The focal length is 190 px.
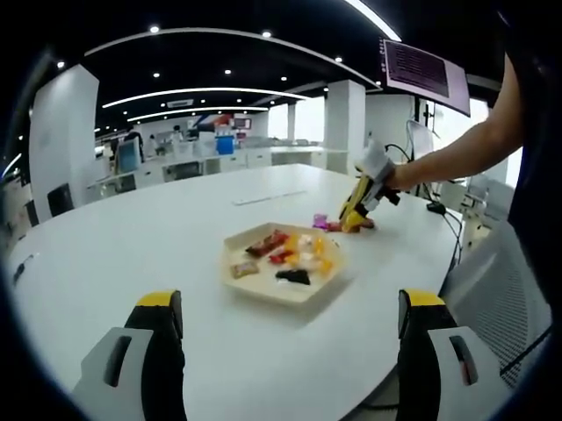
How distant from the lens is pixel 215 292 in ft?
0.82

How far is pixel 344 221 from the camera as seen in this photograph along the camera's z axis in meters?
0.43

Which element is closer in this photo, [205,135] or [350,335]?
[350,335]

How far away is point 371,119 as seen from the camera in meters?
4.44

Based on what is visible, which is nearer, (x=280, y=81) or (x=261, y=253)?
(x=261, y=253)

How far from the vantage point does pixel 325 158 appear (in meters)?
3.32

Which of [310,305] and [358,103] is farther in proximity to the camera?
[358,103]

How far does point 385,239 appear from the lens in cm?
40.0

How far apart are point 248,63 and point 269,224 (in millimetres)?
4308

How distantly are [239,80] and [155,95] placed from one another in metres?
2.41

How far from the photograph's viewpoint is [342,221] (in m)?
0.45

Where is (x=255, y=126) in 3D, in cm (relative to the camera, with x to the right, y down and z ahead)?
(-111.9, -289.7, 566.7)

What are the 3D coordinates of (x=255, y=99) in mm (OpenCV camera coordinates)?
(-1151, -3914, 5451)

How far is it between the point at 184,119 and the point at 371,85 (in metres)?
6.08

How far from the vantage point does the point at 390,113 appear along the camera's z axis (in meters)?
3.93

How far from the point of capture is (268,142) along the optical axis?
13.845ft

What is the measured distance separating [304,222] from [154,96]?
20.052 feet

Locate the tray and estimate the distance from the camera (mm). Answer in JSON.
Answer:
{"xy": [283, 261], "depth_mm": 309}
